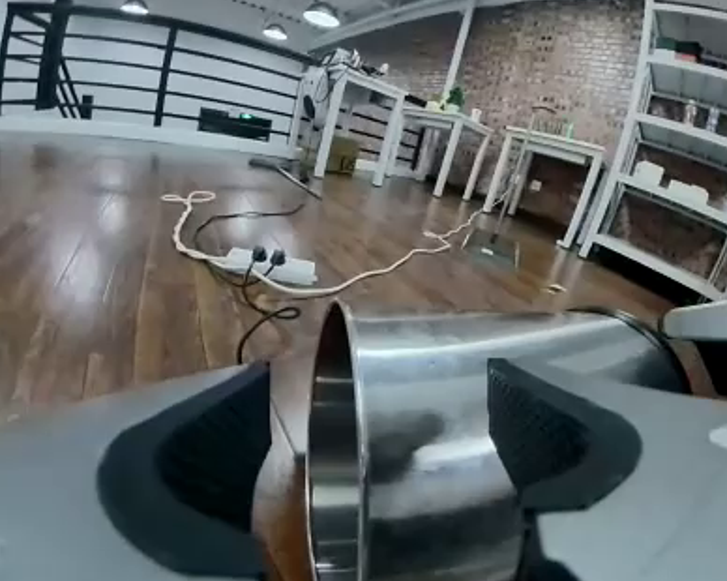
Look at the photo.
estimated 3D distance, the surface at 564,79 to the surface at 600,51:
0.4 m
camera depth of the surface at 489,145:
2.6 m
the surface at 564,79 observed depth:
1.8 m
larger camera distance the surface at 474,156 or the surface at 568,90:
the surface at 474,156
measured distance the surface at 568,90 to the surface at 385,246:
2.5 m
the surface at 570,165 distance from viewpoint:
2.0 m
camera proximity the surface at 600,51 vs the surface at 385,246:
the surface at 385,246
